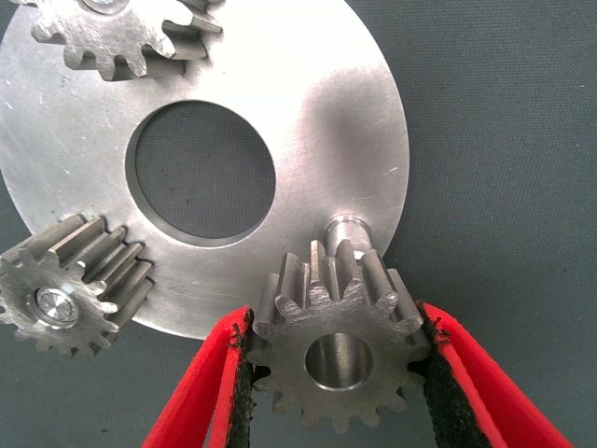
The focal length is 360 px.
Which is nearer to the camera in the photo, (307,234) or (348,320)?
(348,320)

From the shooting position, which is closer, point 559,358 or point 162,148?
point 162,148

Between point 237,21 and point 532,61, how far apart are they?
0.089m

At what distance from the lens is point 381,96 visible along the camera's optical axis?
0.110 meters

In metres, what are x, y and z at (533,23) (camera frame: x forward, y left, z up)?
(0.105, -0.068, 0.061)

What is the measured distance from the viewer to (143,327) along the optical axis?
15.5 centimetres

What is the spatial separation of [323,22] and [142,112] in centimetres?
6.2

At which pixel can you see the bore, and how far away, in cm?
[51, 307], 11.3 cm

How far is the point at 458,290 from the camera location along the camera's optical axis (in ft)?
0.470

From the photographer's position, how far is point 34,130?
0.383 ft

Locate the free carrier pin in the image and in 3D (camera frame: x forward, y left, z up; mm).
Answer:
(346, 228), at (121, -15, 1)

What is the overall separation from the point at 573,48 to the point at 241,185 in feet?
0.368

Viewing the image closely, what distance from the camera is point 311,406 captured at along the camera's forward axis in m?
0.086

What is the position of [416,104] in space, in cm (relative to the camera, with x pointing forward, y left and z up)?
(11.4, -3.6, 4.0)

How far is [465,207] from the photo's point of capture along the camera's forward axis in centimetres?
12.8

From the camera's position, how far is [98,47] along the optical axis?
0.085m

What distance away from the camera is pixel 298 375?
83 mm

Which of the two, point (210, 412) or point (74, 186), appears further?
point (74, 186)
